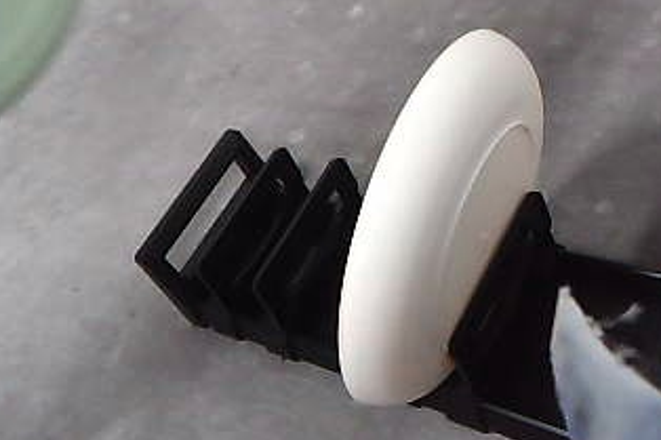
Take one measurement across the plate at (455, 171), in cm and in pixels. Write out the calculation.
Physical size ~ 18.6 cm
Opposite edges: (354, 395), (514, 45)
Size in pixels = sqrt((514 - 354)**2 + (395 - 45)**2) = 385 px
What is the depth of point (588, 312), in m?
0.53
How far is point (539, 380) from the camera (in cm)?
51.2
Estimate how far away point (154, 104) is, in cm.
89.2
